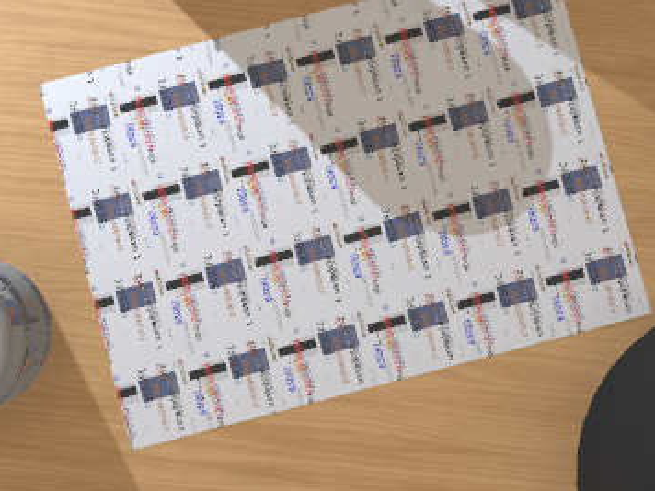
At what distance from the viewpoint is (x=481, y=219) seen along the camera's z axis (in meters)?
0.555

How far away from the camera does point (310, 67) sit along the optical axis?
0.549 meters

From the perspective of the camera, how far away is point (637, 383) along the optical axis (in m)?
0.514

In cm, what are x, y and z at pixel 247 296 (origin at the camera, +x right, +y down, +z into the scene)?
(-4.4, 2.8, 54.2)

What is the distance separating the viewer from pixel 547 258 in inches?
21.97

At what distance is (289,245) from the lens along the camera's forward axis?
0.545 m

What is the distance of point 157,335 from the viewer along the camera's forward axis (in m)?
0.536

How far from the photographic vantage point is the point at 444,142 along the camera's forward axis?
1.821 ft

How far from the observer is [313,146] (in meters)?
0.548

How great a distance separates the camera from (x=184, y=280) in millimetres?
539

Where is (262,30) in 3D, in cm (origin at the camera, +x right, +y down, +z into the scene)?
(-3.7, -12.1, 54.8)

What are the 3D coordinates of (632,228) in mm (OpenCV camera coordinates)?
(168, -9, 563)
